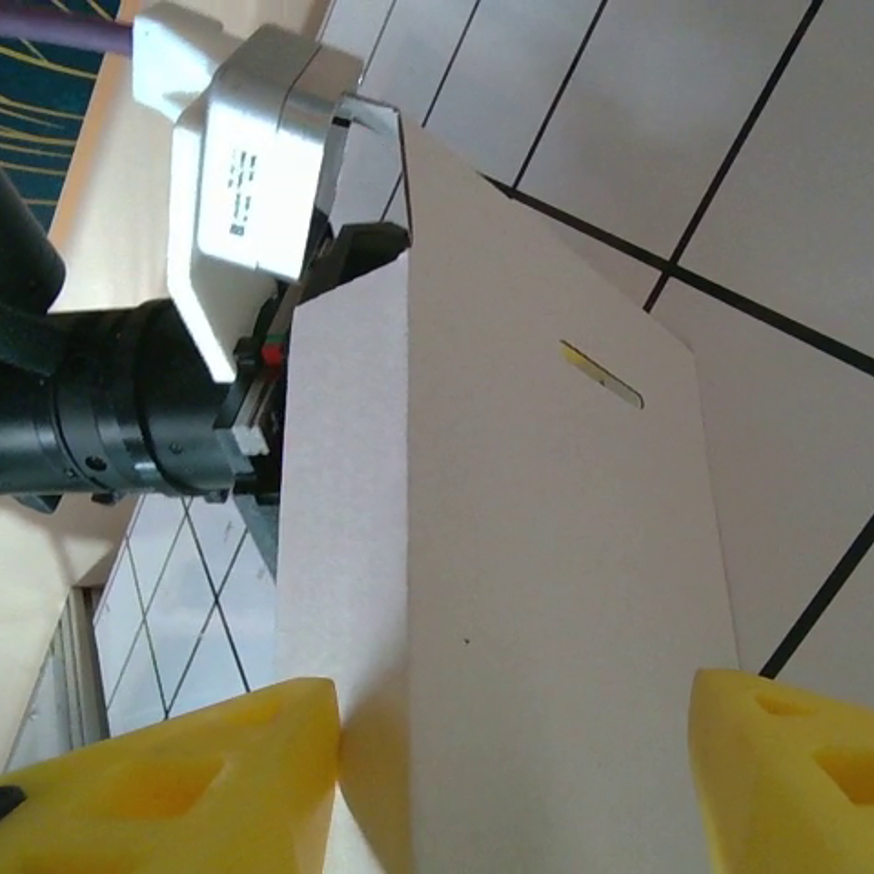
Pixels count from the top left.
According to the wrist camera, the cardboard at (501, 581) sits relative to the claw's center line at 0.3 centimetres up.
Measured from the camera, the cardboard is 11.2 centimetres away.
